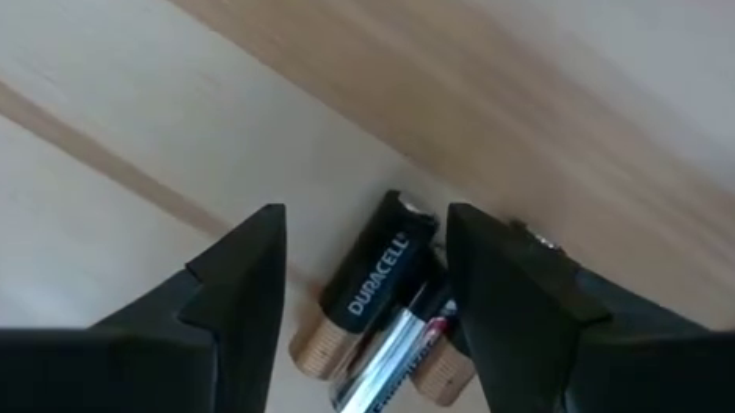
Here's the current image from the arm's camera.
Q: In the end effector's frame, what displacement reaches the silvery battery located at (391,355)?
1) right by 0.9 cm, up by 4.0 cm and forward by 0.5 cm
2) right by 0.9 cm, down by 4.0 cm and forward by 0.5 cm
A: 2
